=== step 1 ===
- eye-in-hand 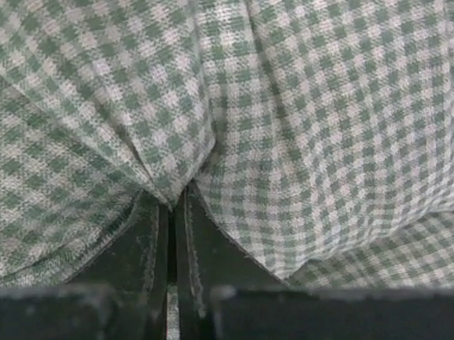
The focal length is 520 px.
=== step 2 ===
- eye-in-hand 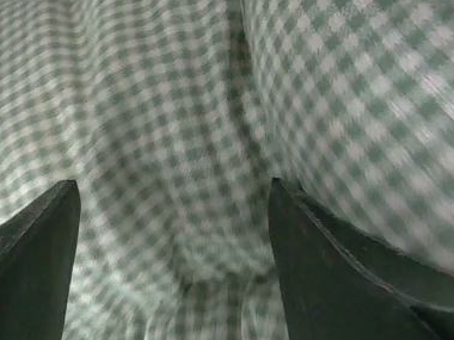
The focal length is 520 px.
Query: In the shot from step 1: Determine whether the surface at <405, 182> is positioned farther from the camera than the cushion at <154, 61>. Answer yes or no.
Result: Yes
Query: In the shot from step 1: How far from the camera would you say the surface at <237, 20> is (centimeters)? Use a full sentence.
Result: Measured from the camera, the surface at <237, 20> is 13.1 centimetres away.
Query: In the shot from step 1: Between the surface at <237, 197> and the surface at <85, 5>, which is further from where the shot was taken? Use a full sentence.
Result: Comparing the surface at <85, 5> with the surface at <237, 197>, the object at greater depth is the surface at <237, 197>.
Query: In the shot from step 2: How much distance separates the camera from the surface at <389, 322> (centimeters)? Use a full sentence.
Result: The depth of the surface at <389, 322> is 7.1 centimetres.
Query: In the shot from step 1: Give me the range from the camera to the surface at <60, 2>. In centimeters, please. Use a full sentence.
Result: The estimated depth of the surface at <60, 2> from the camera is 11.5 centimetres.
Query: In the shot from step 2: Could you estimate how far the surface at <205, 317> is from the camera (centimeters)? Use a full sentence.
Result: The z-distance from the camera to the surface at <205, 317> is 17.5 centimetres.
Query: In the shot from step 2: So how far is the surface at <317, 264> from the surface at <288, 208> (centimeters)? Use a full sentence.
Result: Going straight from the surface at <317, 264> to the surface at <288, 208> covers 2.7 centimetres.
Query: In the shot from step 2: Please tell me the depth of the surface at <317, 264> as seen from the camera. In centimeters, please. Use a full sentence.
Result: The z-distance from the camera to the surface at <317, 264> is 10.5 centimetres.
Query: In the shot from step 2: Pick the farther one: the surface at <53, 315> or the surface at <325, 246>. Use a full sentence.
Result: Given the surface at <53, 315> and the surface at <325, 246>, the farther one from the lens is the surface at <53, 315>.
